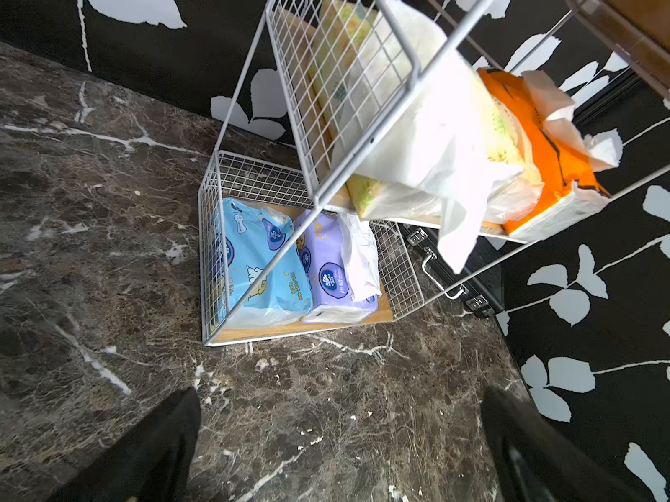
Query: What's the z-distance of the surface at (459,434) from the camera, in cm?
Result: 45.8 cm
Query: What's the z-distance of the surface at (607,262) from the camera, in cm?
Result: 60.6 cm
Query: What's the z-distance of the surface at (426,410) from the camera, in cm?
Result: 44.1 cm
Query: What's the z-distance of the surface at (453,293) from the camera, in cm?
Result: 62.5 cm
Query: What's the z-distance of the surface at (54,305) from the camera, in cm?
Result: 26.2 cm
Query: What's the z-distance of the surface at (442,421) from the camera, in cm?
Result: 44.9 cm
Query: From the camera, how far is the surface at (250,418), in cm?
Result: 30.5 cm
